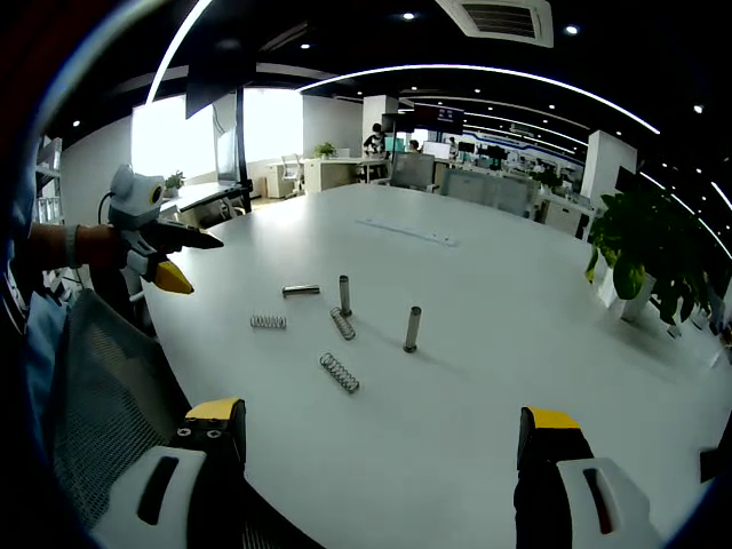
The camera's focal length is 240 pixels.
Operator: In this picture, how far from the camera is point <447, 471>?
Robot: Around 160 mm.
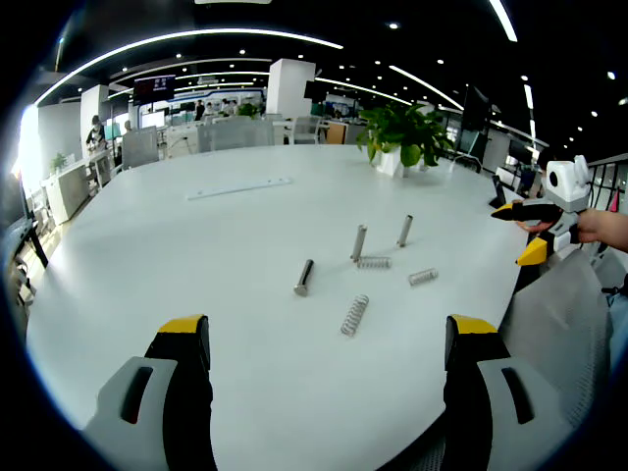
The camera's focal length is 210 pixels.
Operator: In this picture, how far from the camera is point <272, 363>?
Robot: Around 161 mm.
